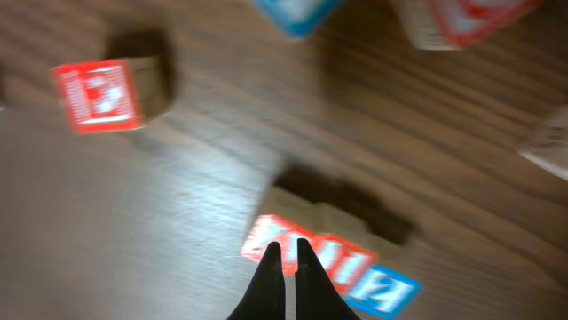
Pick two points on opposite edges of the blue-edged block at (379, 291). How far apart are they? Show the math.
Real size: about 3.0 cm
Edges: (357, 282), (407, 304)
Size in the image = sqrt((407 - 357)^2 + (304 - 282)^2) = 55 px
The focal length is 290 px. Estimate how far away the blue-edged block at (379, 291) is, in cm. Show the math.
Distance = focal length * real size / size in the image = 290 * 3.0 / 55 = 15.8 cm
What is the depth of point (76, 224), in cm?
18.0
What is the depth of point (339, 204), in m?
0.165
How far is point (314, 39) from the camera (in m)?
0.135
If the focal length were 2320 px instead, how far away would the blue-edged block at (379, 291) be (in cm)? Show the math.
Distance = focal length * real size / size in the image = 2320 * 3.0 / 55 = 126.5 cm
